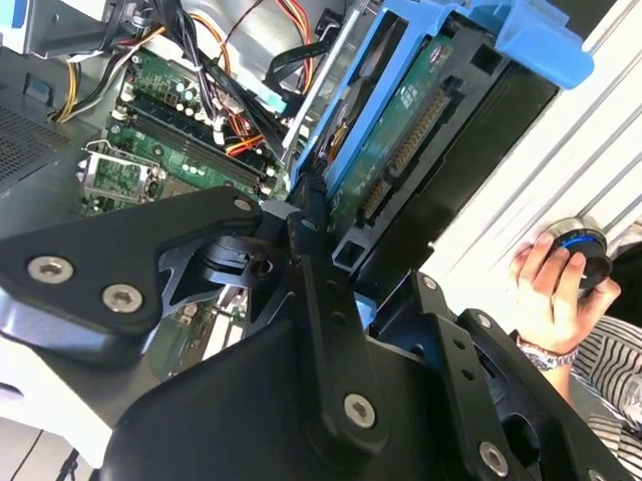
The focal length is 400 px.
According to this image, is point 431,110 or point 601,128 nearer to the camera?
point 431,110

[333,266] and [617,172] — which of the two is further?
[617,172]

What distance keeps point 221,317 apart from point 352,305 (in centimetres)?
44.1

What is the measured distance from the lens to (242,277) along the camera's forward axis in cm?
10.7

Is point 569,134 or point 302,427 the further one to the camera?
point 569,134

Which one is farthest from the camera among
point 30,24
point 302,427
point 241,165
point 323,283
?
point 241,165

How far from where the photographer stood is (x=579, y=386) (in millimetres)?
685

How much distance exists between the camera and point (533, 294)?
1.383 ft

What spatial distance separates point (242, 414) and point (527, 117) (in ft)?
0.305

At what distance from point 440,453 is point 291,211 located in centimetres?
8.0

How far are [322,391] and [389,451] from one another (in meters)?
0.016

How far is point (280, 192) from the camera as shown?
0.411 metres

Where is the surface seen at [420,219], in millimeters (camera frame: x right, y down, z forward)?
(30, -5, 116)

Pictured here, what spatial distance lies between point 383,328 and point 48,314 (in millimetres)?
89

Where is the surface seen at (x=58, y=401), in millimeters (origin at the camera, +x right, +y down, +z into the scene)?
(-40, 25, 61)

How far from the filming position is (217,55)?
1.165ft

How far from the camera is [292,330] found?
0.081 metres

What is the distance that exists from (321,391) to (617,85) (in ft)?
1.454

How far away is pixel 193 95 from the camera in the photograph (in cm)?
35.8

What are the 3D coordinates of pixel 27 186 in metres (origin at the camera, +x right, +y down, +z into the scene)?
(-0.224, -0.040, 0.302)

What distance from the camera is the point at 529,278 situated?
0.429 meters

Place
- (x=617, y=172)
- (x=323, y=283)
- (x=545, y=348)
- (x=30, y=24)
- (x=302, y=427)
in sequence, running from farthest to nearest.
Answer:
(x=545, y=348)
(x=617, y=172)
(x=30, y=24)
(x=323, y=283)
(x=302, y=427)

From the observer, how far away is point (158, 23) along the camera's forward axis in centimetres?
31.7
